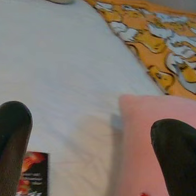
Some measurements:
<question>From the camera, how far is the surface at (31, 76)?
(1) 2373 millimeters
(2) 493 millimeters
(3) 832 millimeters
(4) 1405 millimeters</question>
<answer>(2)</answer>
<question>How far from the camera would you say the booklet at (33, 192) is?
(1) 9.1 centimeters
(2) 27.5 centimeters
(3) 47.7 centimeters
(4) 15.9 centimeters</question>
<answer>(2)</answer>
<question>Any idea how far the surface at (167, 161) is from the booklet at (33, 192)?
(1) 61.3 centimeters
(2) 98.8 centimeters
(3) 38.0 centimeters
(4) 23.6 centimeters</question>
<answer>(4)</answer>
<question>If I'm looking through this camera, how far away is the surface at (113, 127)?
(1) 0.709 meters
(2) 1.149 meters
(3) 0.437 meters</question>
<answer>(3)</answer>
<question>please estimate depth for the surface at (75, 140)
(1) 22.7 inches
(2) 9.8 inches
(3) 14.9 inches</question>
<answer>(3)</answer>
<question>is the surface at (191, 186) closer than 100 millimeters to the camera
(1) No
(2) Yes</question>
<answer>(2)</answer>
